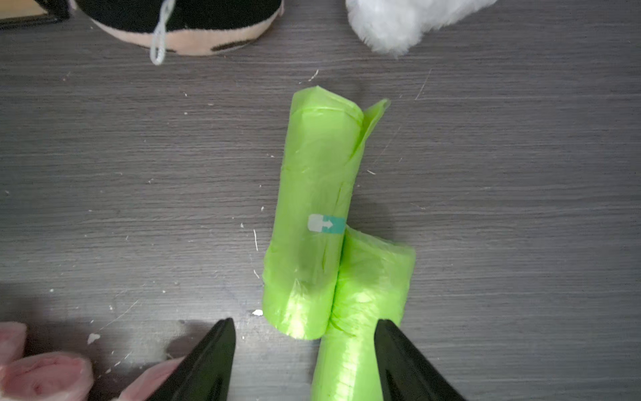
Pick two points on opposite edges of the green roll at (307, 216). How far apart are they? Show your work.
True span ≈ 14.0 cm
Edge pixels: (277, 329), (341, 97)
Apparent span = √((341 - 277)² + (329 - 97)²) = 241 px
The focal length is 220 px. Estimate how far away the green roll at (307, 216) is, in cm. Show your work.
Depth = focal length · true span / apparent span = 220 · 14.0 / 241 = 12.8 cm
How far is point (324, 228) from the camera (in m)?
0.14
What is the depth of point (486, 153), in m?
0.18
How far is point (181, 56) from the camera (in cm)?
18.3
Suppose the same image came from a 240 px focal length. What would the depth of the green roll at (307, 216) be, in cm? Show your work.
Depth = focal length · true span / apparent span = 240 · 14.0 / 241 = 13.9 cm
